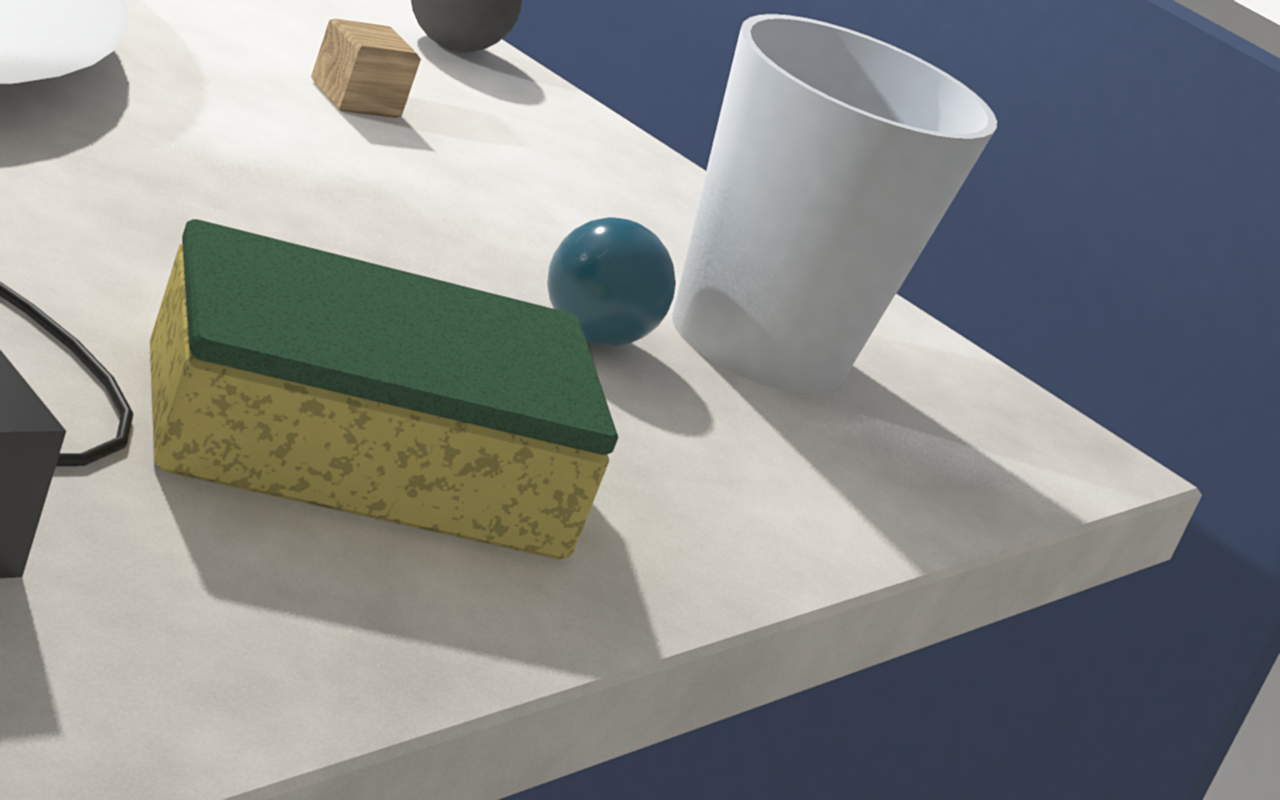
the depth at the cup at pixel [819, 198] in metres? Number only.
0.853
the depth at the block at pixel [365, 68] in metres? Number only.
0.965
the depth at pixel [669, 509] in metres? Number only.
0.785
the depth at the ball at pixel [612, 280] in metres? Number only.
0.845
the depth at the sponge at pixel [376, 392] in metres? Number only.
0.701
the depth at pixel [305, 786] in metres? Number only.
0.608
